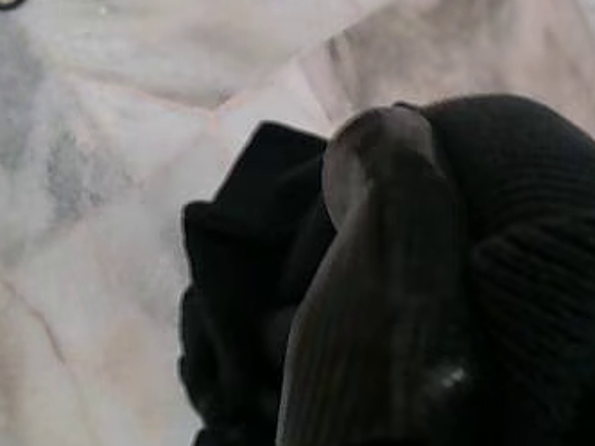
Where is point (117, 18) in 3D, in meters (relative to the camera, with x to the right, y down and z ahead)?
(-0.194, -0.222, 0.793)

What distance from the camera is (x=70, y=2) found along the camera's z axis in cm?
79.2

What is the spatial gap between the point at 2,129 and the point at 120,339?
245mm

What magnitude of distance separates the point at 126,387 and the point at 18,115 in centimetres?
29.5

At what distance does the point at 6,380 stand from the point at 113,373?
9.5 centimetres

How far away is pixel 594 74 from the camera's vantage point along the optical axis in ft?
2.731

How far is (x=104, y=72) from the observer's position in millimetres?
777

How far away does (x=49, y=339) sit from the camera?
71.5 cm

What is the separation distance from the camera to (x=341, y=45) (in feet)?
2.665

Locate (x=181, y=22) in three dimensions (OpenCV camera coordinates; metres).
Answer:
(-0.126, -0.221, 0.798)

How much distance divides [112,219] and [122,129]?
0.095 meters

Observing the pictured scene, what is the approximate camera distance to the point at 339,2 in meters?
0.825

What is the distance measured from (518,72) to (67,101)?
502 mm

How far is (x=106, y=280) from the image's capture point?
2.394ft

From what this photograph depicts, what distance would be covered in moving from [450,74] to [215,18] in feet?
0.894

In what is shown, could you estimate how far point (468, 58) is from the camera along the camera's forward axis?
0.825 metres

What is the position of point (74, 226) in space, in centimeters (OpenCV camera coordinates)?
(-21.7, 0.2, 73.9)

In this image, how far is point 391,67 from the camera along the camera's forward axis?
32.00 inches
